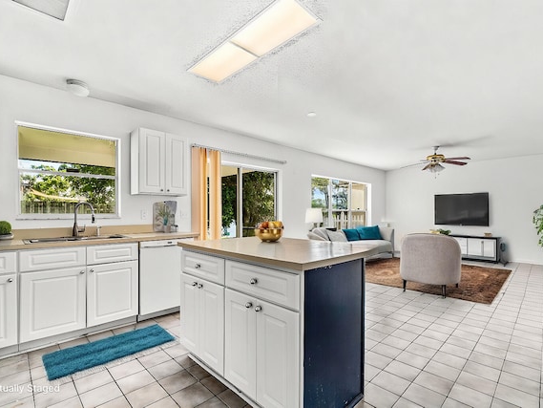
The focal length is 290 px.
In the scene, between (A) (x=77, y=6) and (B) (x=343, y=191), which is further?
(B) (x=343, y=191)

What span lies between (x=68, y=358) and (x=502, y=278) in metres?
6.35

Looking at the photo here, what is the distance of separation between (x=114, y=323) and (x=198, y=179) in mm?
2039

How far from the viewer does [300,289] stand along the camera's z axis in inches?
58.2

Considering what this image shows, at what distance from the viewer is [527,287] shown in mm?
4541

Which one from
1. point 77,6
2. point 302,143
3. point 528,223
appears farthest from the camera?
point 528,223

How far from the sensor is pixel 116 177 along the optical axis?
356cm

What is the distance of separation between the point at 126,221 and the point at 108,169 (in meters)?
0.65

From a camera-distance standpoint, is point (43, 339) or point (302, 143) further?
point (302, 143)

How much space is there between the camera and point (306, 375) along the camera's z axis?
1493 millimetres

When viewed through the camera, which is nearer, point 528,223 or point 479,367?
point 479,367

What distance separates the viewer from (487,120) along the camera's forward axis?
3.97m

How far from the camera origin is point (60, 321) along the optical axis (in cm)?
267

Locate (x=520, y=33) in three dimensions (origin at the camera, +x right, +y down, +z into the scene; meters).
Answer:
(1.76, -1.20, 2.04)

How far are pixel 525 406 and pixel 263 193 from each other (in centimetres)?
436

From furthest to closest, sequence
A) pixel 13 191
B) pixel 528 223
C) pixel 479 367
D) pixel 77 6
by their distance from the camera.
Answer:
pixel 528 223 → pixel 13 191 → pixel 479 367 → pixel 77 6

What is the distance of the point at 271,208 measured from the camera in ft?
18.4

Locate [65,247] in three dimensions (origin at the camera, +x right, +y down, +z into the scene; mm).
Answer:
(-1877, 399, 2716)

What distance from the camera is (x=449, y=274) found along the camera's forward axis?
13.2ft

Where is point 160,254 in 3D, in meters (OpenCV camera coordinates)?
(-1.23, 0.56, 3.31)

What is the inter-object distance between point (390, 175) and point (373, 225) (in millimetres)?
2011

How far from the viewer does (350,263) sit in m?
1.80

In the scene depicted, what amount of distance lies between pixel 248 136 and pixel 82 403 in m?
3.93
